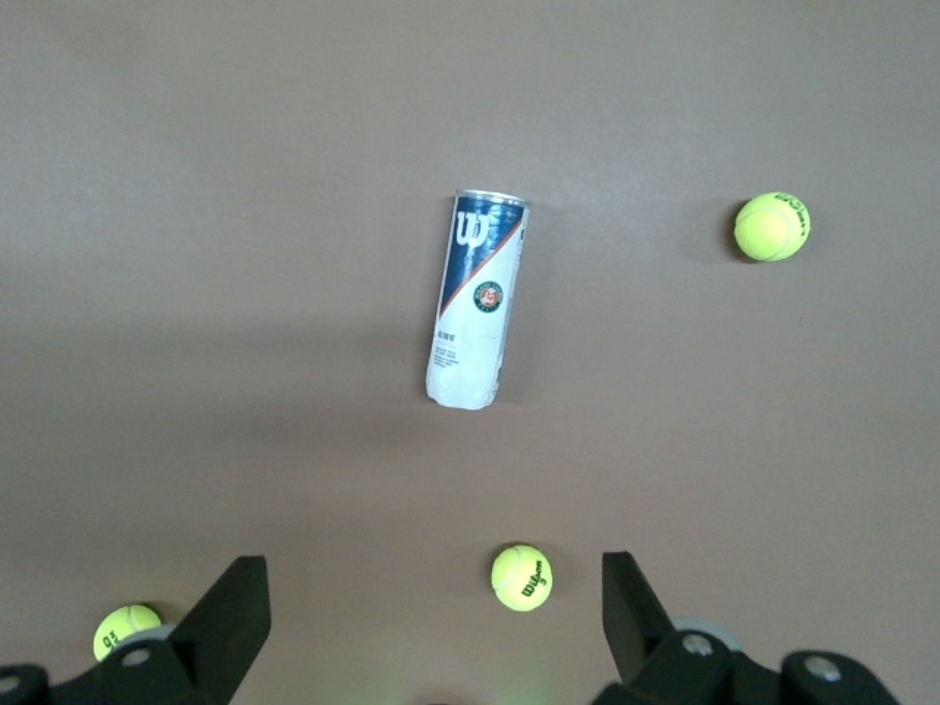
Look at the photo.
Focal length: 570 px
1. How far from the camera would you say the can is in centimetres? Answer in a sentence.
The depth is 53.0 centimeters.
2. How long do you think the can is in centimetres? Answer in a sentence.
It measures roughly 20.8 centimeters.
3. Give your best guess for how wide the can is. Answer in centimetres. Tell me briefly.
Looks like 7.0 centimeters.
